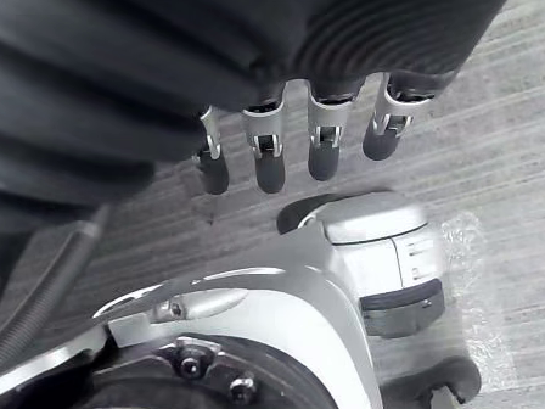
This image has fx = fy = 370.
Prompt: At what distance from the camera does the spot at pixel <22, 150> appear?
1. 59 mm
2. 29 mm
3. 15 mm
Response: 1

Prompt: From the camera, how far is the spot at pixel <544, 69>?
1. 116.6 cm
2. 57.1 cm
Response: 2

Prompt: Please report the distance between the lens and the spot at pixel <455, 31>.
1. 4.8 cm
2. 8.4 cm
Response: 2

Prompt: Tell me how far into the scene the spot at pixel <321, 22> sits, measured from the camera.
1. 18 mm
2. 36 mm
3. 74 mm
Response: 3

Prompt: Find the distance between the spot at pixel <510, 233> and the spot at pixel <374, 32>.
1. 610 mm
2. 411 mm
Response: 1

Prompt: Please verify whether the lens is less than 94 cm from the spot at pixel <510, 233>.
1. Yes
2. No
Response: 1

